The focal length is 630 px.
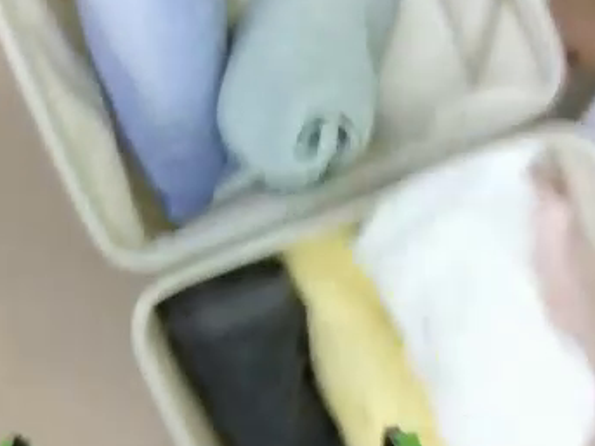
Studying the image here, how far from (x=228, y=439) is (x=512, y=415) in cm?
18.1

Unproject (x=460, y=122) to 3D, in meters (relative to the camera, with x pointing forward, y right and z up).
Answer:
(0.344, 0.092, 0.057)

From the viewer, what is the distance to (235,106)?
34.5 centimetres

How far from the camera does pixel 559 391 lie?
1.096 feet

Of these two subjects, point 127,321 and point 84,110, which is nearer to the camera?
point 84,110

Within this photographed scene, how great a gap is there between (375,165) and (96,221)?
0.151 m

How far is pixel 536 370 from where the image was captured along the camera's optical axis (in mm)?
332

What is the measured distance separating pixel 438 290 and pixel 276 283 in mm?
95

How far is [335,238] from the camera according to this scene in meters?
0.378

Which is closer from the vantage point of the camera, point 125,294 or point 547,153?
point 547,153

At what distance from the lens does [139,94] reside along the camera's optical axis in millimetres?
364

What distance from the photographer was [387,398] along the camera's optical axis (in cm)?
38.6

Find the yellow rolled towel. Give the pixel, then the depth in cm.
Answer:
(361, 373), 38.7 cm

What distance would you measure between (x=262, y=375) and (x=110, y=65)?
0.691ft

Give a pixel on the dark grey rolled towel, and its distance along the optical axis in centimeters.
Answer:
(257, 380), 37.8 centimeters

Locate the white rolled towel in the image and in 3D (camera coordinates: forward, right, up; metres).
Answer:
[491,337], at (0.331, 0.107, -0.061)

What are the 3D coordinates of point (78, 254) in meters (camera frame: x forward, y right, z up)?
(0.460, -0.166, -0.023)

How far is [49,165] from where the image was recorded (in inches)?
17.74

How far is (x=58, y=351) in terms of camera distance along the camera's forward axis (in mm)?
470

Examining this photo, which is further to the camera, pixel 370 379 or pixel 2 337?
pixel 2 337
